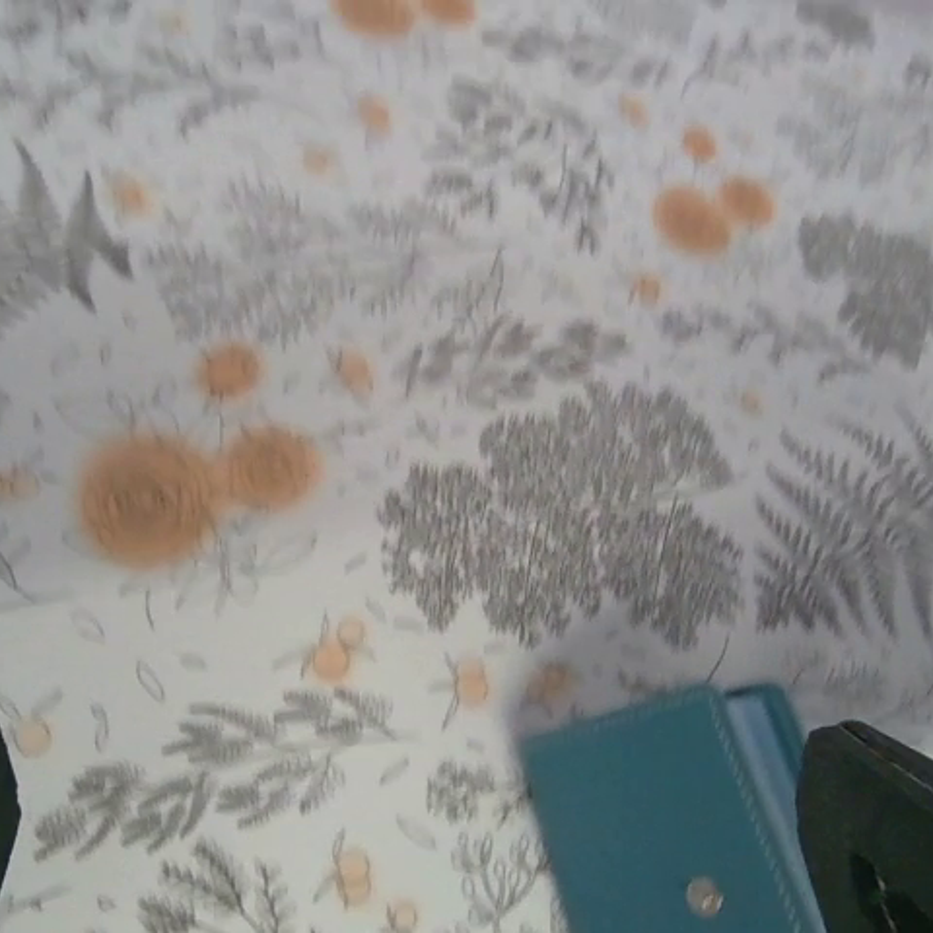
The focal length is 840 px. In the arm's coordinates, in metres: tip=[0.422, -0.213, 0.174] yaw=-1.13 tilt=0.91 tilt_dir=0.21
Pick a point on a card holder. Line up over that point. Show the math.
Card holder: pixel (659, 778)
Spot straight below the gripper: (242, 825)
Offset right in the picture ≈ 0.107 m
Offset up in the picture ≈ 0.010 m
Picture right, in the arm's axes = (cos(yaw), sin(yaw)) = (cos(-1.13), sin(-1.13)) = (0.427, -0.904)
Picture up, in the arm's axes = (-sin(yaw), cos(yaw)) = (0.904, 0.427)
Move = offset right · picture right + offset up · picture up = 0.107 · (0.427, -0.904) + 0.010 · (0.904, 0.427) = (0.055, -0.092) m
Goal = tip + move = (0.422, -0.213) + (0.055, -0.092) = (0.477, -0.305) m
Distance to move = √(0.055² + (-0.092)²) = 0.107 m
Lined up already (within 0.02 m)? 0.107 ≥ 0.02, so no
